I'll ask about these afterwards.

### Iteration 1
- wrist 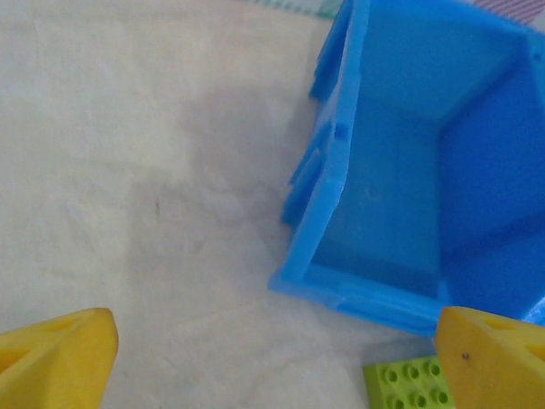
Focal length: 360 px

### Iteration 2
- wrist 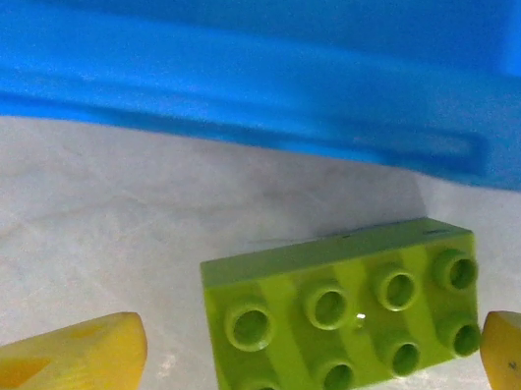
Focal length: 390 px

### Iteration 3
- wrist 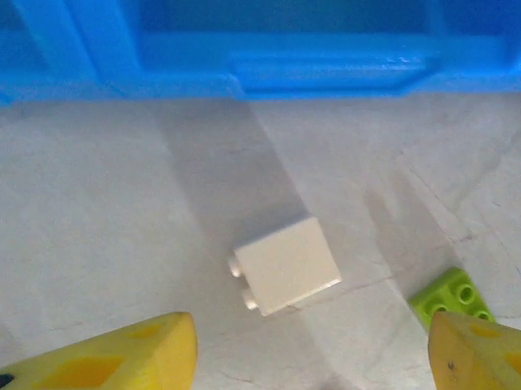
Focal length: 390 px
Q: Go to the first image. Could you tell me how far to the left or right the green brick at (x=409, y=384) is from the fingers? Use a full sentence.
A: The horizontal offset in the image from the tool tip to the green brick at (x=409, y=384) is 8.6 cm right.
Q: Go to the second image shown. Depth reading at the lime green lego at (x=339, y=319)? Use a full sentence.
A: The distance from the camera to the lime green lego at (x=339, y=319) comes out to 8.4 cm.
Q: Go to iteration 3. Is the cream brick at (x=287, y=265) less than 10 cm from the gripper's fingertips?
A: yes
